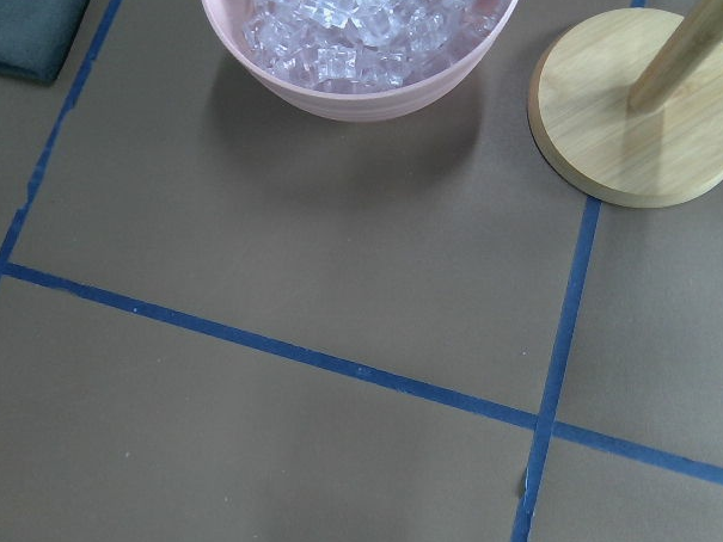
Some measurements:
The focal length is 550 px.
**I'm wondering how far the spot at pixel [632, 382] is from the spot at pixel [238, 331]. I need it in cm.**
26 centimetres.

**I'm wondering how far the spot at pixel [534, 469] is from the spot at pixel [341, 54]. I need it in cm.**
29 centimetres.

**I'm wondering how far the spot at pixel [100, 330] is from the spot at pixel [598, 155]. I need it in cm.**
36 centimetres.

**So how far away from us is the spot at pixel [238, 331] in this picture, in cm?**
38 centimetres.

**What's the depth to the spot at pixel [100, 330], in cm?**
39 centimetres.

